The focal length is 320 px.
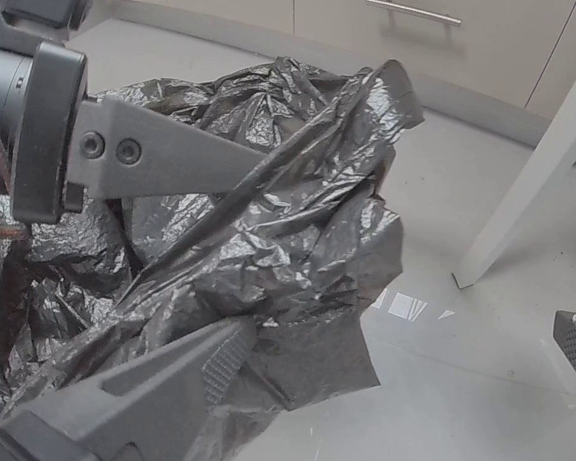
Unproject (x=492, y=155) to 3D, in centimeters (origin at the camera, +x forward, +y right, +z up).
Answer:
(49.1, 37.4, 13.1)

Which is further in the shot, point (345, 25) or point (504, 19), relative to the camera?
point (345, 25)

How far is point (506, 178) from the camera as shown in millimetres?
462

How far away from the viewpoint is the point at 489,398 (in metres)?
0.308

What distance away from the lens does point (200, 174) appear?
10.6 cm

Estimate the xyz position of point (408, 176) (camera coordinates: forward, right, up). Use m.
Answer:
(0.486, 0.194, 0.086)

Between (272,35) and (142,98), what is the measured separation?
1.758ft

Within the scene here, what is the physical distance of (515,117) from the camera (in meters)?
0.457

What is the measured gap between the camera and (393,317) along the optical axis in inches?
14.92

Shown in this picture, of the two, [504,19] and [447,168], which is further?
[447,168]

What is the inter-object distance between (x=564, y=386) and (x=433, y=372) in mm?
179

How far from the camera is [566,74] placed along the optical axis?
30.6 cm

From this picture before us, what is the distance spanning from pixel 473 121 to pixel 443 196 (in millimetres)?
213

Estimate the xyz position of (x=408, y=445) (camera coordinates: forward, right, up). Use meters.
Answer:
(0.303, 0.110, -0.239)

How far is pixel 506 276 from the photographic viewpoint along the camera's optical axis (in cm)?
37.7

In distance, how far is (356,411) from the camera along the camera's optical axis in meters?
0.331

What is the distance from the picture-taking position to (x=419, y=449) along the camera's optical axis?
298 mm

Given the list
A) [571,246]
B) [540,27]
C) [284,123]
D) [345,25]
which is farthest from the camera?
[345,25]

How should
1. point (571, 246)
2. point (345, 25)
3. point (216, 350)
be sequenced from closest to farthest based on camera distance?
point (216, 350) → point (571, 246) → point (345, 25)

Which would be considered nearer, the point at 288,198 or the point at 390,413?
the point at 288,198

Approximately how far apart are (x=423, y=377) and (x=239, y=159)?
0.344 metres

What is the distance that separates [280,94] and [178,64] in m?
0.663

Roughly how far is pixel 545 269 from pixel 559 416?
0.694 feet
